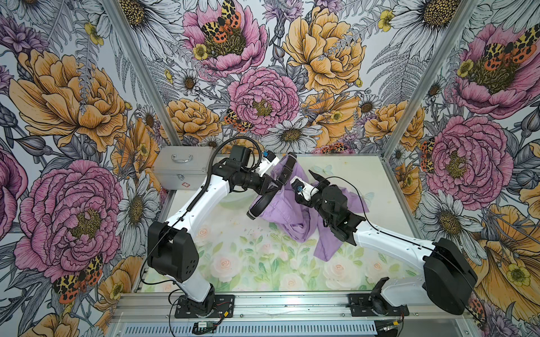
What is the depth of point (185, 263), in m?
0.455
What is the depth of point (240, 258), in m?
0.868
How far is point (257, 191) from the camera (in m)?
0.717
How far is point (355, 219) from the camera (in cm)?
62.0
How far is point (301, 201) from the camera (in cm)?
73.3
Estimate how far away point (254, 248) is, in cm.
89.2
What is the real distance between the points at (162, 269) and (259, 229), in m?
0.511
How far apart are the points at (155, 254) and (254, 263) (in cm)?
46.9
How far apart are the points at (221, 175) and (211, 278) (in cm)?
47.5
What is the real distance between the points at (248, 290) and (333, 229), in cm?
41.1
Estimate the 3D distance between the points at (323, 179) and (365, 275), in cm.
42.4
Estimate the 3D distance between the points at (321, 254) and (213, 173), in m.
0.565
